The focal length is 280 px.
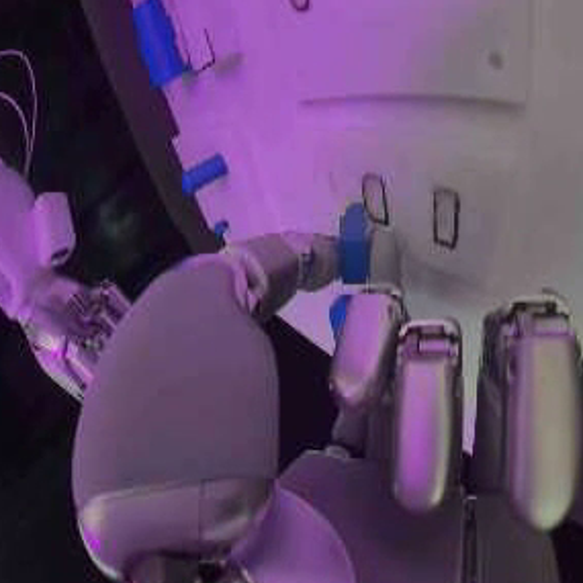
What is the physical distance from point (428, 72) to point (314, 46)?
0.058 m

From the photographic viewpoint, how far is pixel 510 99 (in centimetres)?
6.5

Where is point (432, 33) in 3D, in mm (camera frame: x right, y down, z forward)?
(48, -74, 73)

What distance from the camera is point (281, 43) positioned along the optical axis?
0.127 metres

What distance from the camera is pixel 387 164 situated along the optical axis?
0.124 metres

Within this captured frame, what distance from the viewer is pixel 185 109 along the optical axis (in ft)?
0.854

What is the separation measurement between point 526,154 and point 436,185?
0.138 feet

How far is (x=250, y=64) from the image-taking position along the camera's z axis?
0.514ft

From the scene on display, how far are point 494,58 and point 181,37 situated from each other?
21.2cm

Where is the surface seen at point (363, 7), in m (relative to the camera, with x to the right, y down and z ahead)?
(0.026, -0.091, 0.085)

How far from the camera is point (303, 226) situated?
208 millimetres

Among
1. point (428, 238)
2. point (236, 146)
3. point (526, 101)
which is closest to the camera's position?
point (526, 101)

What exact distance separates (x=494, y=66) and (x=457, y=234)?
0.064m

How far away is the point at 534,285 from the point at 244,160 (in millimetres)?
215

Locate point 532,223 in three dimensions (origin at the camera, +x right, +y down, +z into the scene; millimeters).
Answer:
(95, -22, 82)

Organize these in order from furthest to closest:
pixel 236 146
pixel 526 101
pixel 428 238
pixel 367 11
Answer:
1. pixel 236 146
2. pixel 428 238
3. pixel 367 11
4. pixel 526 101

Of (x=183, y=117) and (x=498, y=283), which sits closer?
(x=498, y=283)

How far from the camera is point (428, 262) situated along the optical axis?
135 mm

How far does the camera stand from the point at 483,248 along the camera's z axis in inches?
4.14

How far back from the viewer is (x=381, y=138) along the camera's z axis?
118 millimetres

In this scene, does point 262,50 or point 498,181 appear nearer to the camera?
point 498,181

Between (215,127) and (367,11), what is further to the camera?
(215,127)
